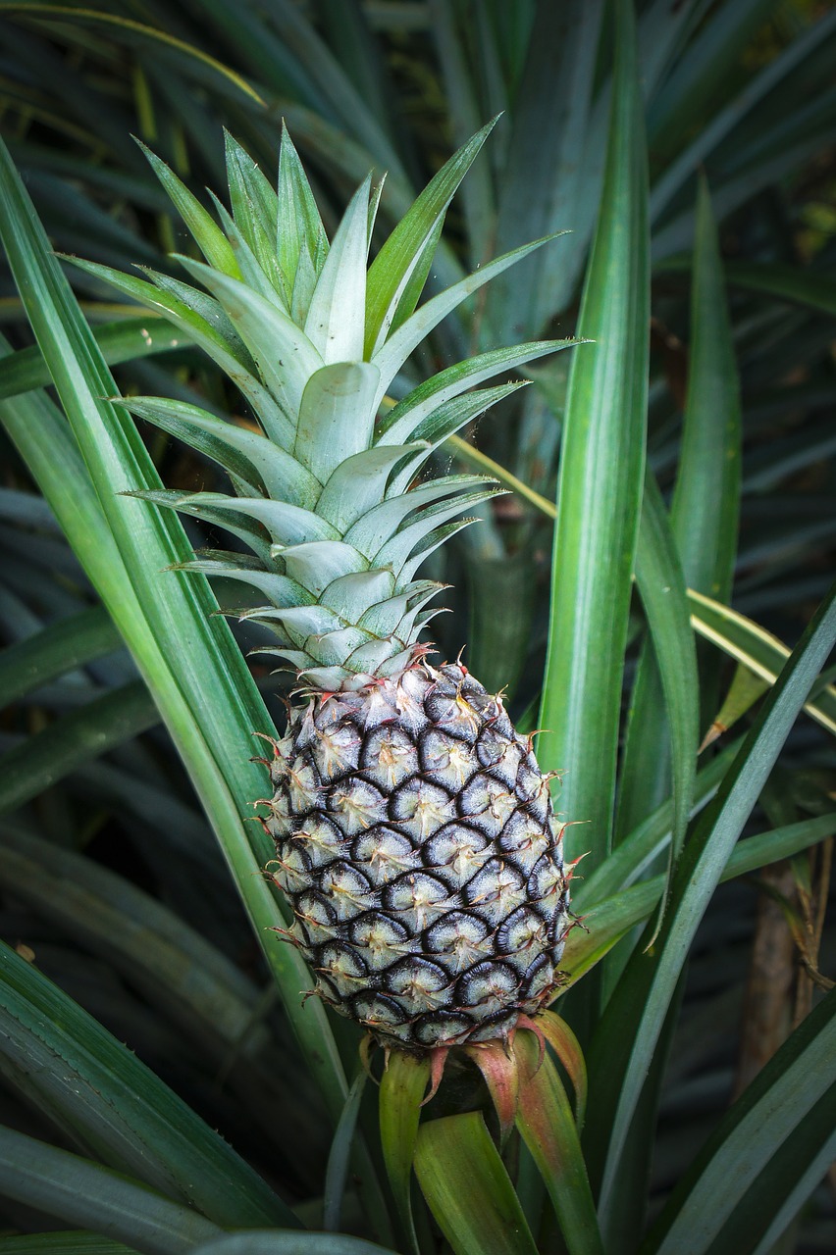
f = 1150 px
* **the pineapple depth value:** 442 millimetres
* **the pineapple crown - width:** 215 millimetres
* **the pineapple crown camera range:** 420 millimetres
